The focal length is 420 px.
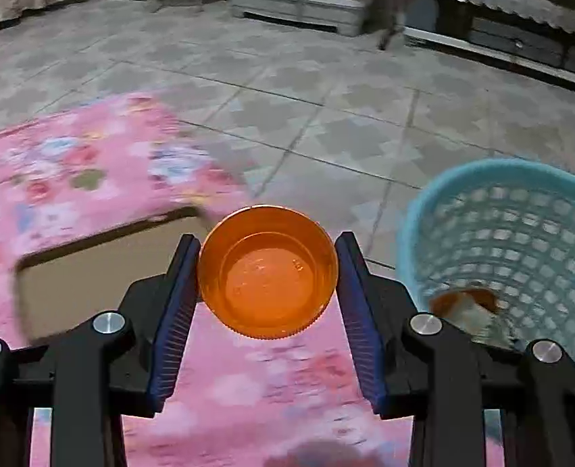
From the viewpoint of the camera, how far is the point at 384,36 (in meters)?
1.833

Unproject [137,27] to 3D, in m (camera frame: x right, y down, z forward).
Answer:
(-0.788, -1.049, 1.886)

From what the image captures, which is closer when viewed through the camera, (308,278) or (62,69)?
(308,278)

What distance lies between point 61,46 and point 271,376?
2.096m

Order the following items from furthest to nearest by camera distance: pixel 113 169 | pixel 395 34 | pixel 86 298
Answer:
pixel 395 34
pixel 113 169
pixel 86 298

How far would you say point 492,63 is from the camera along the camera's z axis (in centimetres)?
176.8

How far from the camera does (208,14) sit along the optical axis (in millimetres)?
2046

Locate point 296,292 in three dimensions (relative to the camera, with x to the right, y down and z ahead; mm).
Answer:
(3, 17, 120)

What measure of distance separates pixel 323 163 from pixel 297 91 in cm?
42.6

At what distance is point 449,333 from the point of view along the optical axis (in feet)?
0.252

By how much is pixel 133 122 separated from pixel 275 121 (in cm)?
94.3

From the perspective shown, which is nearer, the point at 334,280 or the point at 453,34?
the point at 334,280

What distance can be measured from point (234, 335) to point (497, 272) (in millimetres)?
295

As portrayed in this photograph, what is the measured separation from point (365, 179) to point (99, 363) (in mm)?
1078

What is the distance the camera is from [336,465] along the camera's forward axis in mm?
184

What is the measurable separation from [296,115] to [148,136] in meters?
1.006

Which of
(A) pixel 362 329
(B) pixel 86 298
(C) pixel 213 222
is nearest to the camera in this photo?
(A) pixel 362 329

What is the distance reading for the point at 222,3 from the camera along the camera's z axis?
2209mm

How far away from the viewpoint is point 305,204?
1026 mm

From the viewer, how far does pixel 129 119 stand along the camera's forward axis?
0.389 m

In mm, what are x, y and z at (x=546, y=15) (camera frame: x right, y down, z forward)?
(1237, -927, 1477)

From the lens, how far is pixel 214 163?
35.7 cm

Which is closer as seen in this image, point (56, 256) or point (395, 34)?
point (56, 256)
